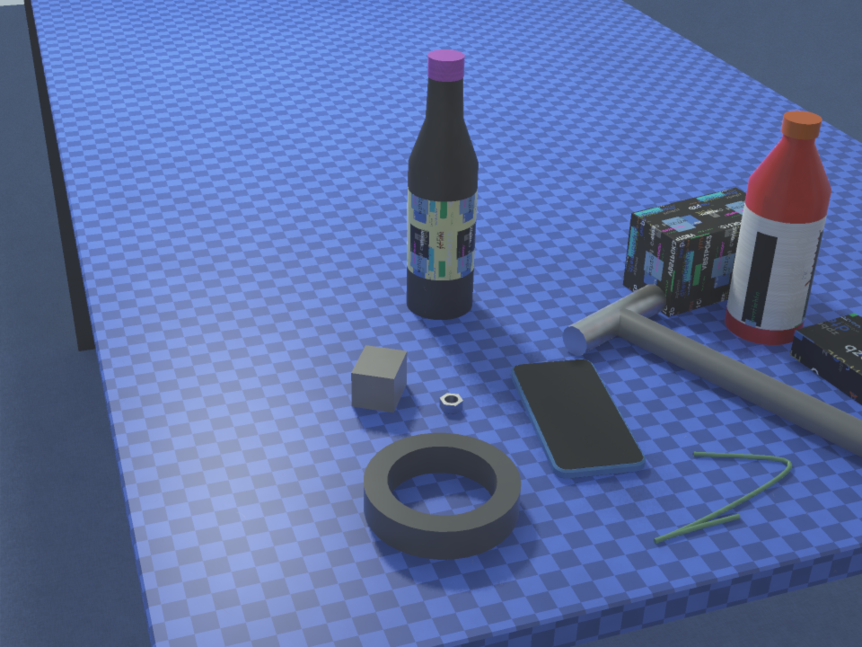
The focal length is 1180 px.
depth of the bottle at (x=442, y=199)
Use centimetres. approx. 98.9 centimeters
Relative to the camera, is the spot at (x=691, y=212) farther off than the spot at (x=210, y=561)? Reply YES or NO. YES
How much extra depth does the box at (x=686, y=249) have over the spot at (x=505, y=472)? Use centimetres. approx. 20.5 centimeters
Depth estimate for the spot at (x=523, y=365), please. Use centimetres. approx. 97.4 centimeters
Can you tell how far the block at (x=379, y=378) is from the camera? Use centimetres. approx. 91.3 centimeters
